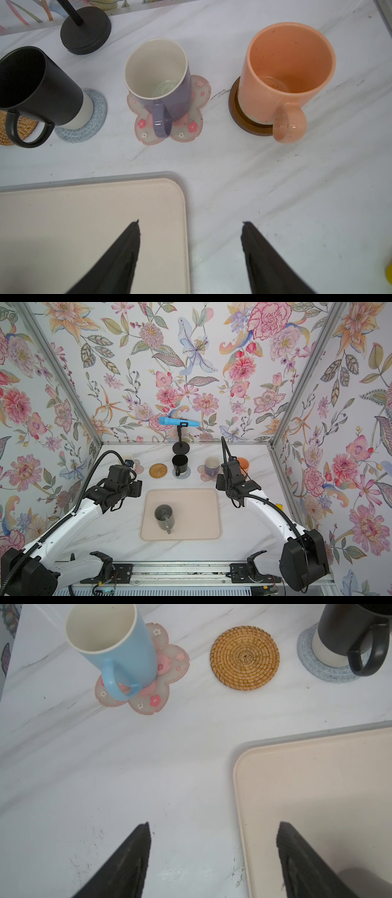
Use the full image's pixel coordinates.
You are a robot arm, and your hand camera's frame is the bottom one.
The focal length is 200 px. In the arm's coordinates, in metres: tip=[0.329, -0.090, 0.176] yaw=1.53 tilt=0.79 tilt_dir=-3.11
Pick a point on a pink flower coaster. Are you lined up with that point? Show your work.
Pink flower coaster: at (172, 674)
Going straight down, the gripper lands at: (221, 810)
Offset right in the image ≈ -0.075 m
Offset up in the image ≈ 0.186 m
Image right, in the arm's axes = (cos(yaw), sin(yaw)) = (cos(1.53), sin(1.53)) = (0.041, 0.999)
Image up, in the arm's axes = (-sin(yaw), cos(yaw)) = (-0.999, 0.041)
Move = offset right · image right + offset up · image up = -0.075 · (0.041, 0.999) + 0.186 · (-0.999, 0.041) = (-0.189, -0.067) m
Target = tip + move = (0.329, -0.090) + (-0.189, -0.067) = (0.140, -0.157) m
Length of the move = √((-0.189)² + (-0.067)²) = 0.201 m
Lined up (within 0.02 m)? 0.201 ≥ 0.02, so no
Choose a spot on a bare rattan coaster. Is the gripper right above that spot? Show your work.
Bare rattan coaster: at (244, 657)
Going straight down, the gripper lands at: (221, 810)
Offset right in the image ≈ 0.040 m
Offset up in the image ≈ 0.208 m
Image right, in the arm's axes = (cos(yaw), sin(yaw)) = (cos(1.53), sin(1.53)) = (0.041, 0.999)
Image up, in the arm's axes = (-sin(yaw), cos(yaw)) = (-0.999, 0.041)
Move = offset right · image right + offset up · image up = 0.040 · (0.041, 0.999) + 0.208 · (-0.999, 0.041) = (-0.206, 0.048) m
Target = tip + move = (0.329, -0.090) + (-0.206, 0.048) = (0.123, -0.042) m
Length of the move = √((-0.206)² + 0.048²) = 0.212 m
Lined up (within 0.02 m)? 0.212 ≥ 0.02, so no
